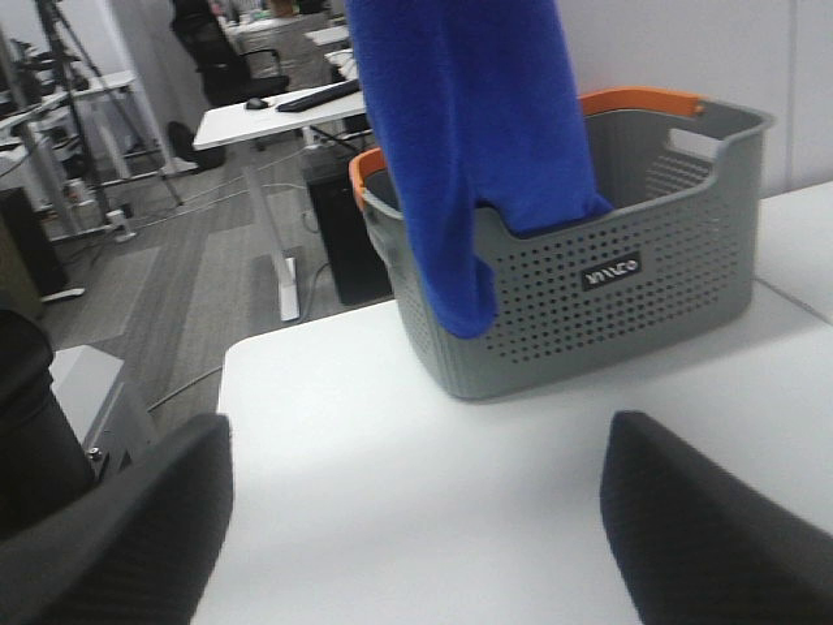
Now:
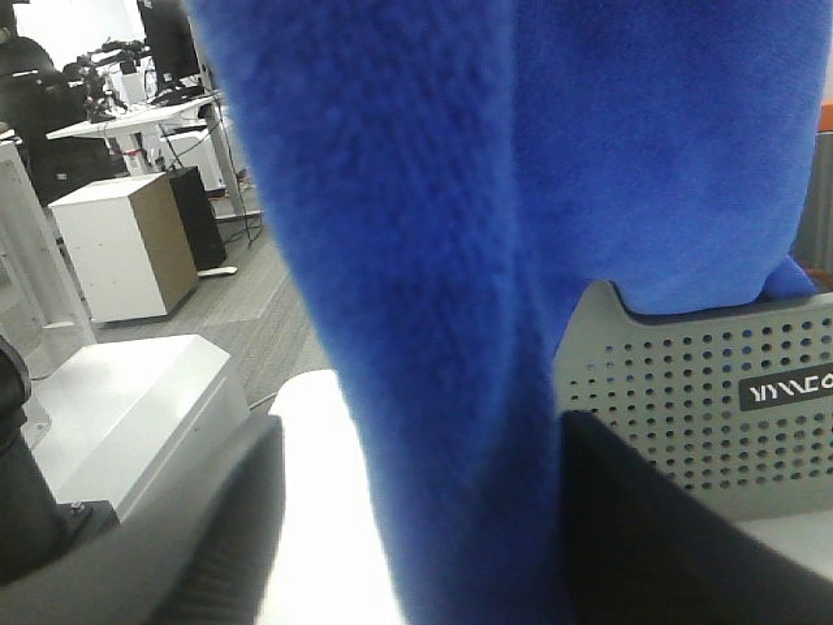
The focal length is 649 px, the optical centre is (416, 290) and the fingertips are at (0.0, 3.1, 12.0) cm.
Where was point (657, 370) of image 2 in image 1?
[531, 271]
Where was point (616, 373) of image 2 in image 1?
[506, 276]
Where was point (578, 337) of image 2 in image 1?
[480, 254]
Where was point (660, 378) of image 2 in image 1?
[533, 276]
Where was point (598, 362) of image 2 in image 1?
[494, 270]
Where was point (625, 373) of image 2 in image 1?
[511, 275]
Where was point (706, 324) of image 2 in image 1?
[556, 235]
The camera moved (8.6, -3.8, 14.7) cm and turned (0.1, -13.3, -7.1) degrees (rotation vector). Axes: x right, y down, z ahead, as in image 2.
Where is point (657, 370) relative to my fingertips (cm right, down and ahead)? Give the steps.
Same point in image 1: (531, 271)
Lens distortion: small
With the camera's turn undone = (531, 271) rotated by (-0.1, 13.3, 7.1) degrees = (697, 296)
Disparity in y = 296 - 370 = -74 px
Pixels from centre = 296 - 290 = 6 px
Depth = (focal length × move down - pixels from centre × move ahead) / disparity = (649 × (-3.8) - 6 × 14.7) / (-74) = (-2466.2 - 88.2) / (-74) = -2554.4 / (-74) = 34.5 cm
Right of the camera = (x - centre x) × depth / focal length = (657 - 416) × 34.5 / 649 = 12.8 cm
Down from the camera = (y - centre y) × depth / focal length = (370 - 290) × 34.5 / 649 = 4.3 cm
Offset = (right, down, depth) - fingertips = (12.8, 4.3, 34.5) - (0.0, 3.1, 12.0) = (12.8, 1.2, 22.5) cm
Would closing now pinch that exact spot? no
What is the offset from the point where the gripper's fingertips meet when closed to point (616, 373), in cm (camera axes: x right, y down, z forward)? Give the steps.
Same point in image 1: (506, 276)
Lens distortion: small
With the camera's turn undone = (506, 276) rotated by (-0.1, 13.3, 7.1) degrees = (668, 298)
Disparity in y = 298 - 373 = -75 px
Pixels from centre = 298 - 290 = 8 px
Depth = (focal length × move down - pixels from centre × move ahead) / disparity = (649 × (-3.8) - 8 × 14.7) / (-75) = (-2466.2 - 117.6) / (-75) = -2583.8 / (-75) = 34.5 cm
Right of the camera = (x - centre x) × depth / focal length = (616 - 416) × 34.5 / 649 = 10.6 cm
Down from the camera = (y - centre y) × depth / focal length = (373 - 290) × 34.5 / 649 = 4.4 cm
Offset = (right, down, depth) - fingertips = (10.6, 4.4, 34.5) - (0.0, 3.1, 12.0) = (10.6, 1.3, 22.5) cm
Would closing now pinch that exact spot? no
